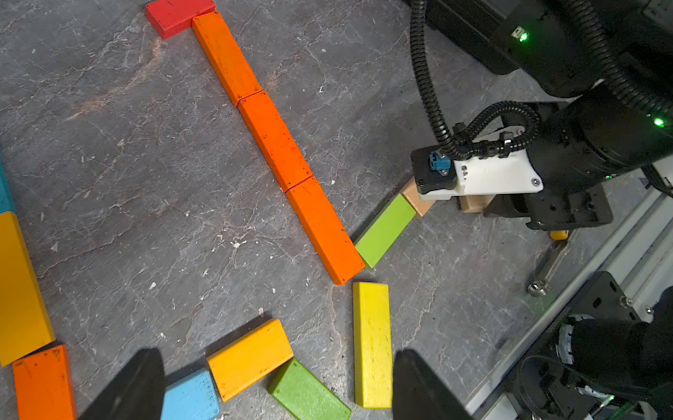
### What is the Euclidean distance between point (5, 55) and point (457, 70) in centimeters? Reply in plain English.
The distance from point (5, 55) to point (457, 70) is 47.4 cm.

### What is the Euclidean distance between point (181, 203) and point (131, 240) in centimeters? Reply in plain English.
The distance from point (181, 203) to point (131, 240) is 4.7 cm.

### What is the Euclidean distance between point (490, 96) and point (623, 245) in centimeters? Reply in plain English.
The distance from point (490, 96) to point (623, 245) is 23.1 cm.

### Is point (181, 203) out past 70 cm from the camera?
no

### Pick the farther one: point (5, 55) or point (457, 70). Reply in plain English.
When point (5, 55) and point (457, 70) are compared by camera distance, the farther is point (457, 70).

